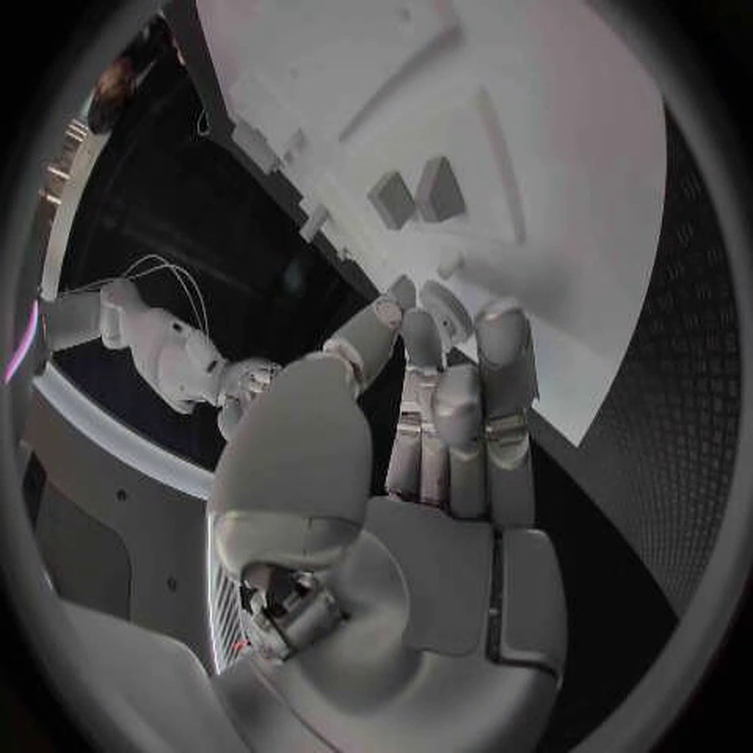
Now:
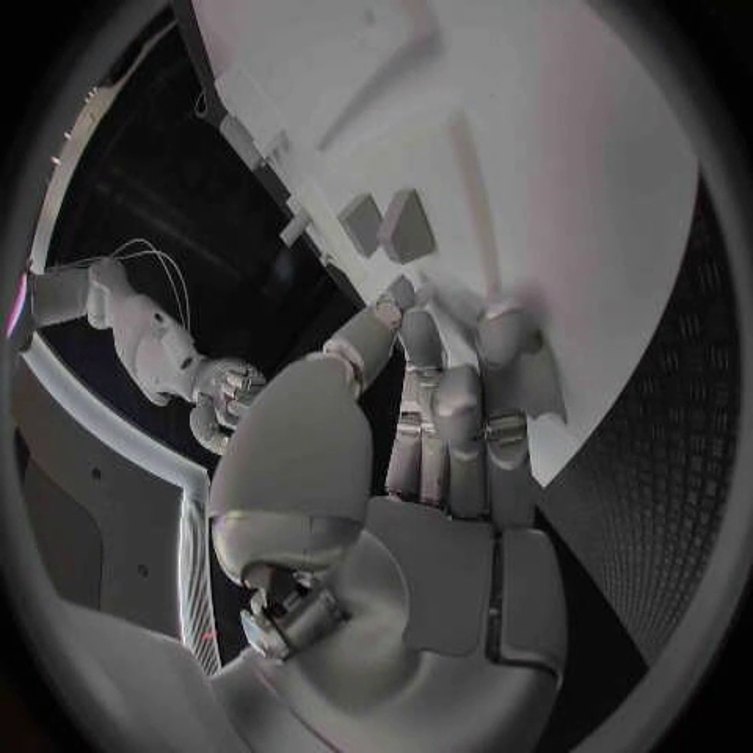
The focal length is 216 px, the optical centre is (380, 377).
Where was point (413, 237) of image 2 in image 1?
[448, 197]
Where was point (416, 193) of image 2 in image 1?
[446, 160]
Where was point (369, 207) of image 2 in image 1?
[398, 182]
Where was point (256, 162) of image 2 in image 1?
[270, 165]
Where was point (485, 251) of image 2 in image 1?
[509, 201]
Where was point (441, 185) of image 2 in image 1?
[468, 150]
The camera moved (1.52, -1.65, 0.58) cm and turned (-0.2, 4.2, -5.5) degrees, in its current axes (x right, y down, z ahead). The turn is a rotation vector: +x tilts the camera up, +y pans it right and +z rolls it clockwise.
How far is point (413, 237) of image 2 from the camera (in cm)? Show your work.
Same point in image 1: (448, 197)
Lens distortion: too large to triangulate
Depth: about 7.0 cm
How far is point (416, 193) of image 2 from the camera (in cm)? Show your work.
Same point in image 1: (446, 160)
Lens distortion: too large to triangulate
Depth: about 6.3 cm
